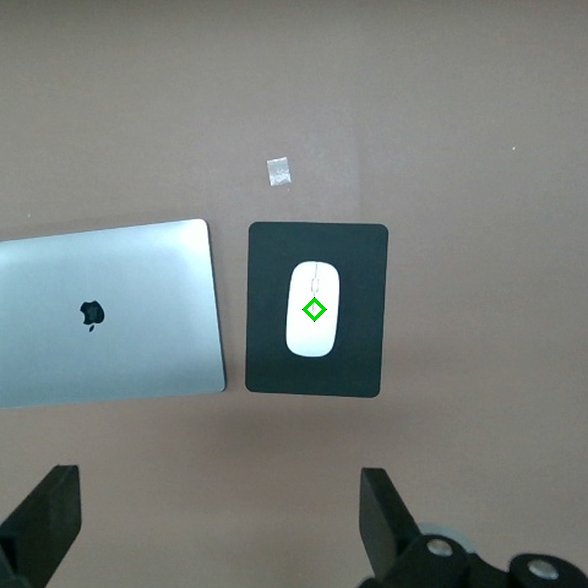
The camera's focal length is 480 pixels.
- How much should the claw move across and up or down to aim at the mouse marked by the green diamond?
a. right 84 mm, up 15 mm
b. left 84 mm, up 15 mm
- a. right 84 mm, up 15 mm
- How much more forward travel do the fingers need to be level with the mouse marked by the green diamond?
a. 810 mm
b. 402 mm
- b. 402 mm
